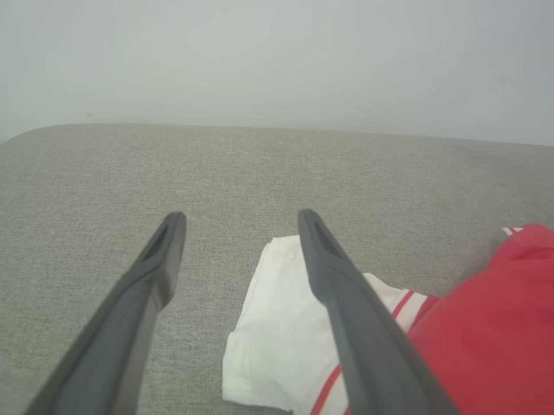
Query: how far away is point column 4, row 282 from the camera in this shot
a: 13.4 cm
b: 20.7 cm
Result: b: 20.7 cm
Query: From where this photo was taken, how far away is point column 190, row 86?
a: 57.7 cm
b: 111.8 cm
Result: a: 57.7 cm
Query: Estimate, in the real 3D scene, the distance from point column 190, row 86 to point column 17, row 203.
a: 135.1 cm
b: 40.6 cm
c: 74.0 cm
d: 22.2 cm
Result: b: 40.6 cm
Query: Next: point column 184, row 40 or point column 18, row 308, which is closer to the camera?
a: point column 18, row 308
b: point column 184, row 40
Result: a: point column 18, row 308
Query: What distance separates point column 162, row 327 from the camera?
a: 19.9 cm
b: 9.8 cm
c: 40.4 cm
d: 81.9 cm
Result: a: 19.9 cm
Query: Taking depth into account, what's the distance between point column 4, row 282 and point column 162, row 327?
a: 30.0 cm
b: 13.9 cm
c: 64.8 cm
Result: b: 13.9 cm
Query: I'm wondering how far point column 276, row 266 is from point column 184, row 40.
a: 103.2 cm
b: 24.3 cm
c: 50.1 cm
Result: c: 50.1 cm
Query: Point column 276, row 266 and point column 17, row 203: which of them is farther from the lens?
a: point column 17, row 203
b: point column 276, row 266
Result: a: point column 17, row 203
